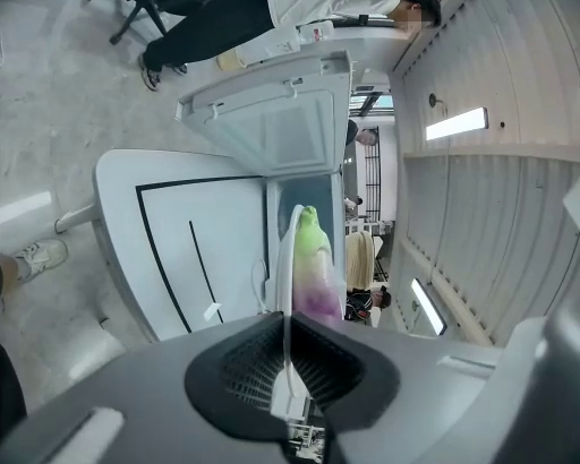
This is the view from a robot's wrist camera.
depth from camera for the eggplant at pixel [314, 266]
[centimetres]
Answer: approximately 12 centimetres
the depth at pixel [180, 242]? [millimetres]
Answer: approximately 231 millimetres
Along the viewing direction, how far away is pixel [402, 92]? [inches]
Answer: approximately 100 inches
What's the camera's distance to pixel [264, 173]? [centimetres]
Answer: approximately 50 centimetres
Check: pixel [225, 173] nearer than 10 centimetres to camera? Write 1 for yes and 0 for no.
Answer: 0
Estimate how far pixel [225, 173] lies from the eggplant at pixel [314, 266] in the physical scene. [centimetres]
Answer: approximately 32 centimetres
